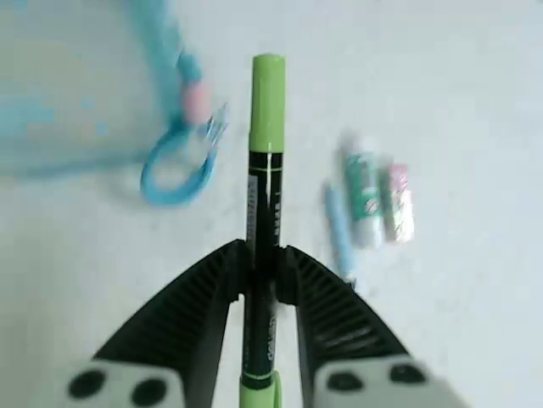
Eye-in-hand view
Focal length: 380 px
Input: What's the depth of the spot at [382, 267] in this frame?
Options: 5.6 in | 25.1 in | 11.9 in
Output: 11.9 in
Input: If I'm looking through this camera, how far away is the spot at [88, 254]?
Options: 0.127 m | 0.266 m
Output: 0.266 m
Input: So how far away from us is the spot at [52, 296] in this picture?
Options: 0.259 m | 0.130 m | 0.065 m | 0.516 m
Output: 0.259 m
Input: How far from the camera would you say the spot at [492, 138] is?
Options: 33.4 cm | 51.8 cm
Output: 33.4 cm
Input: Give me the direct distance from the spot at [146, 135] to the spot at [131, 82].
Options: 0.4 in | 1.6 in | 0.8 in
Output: 1.6 in
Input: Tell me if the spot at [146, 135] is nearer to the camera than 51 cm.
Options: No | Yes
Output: Yes
